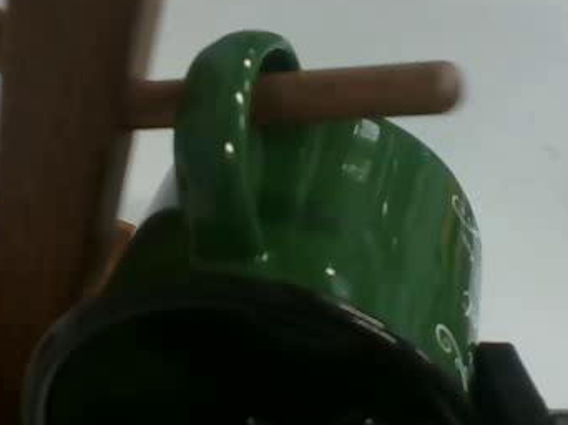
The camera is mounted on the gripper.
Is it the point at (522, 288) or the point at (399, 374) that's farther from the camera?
The point at (522, 288)
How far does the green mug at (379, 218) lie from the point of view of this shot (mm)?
165 mm
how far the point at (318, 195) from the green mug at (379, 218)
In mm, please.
11 mm
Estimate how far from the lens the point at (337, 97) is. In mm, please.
170 mm
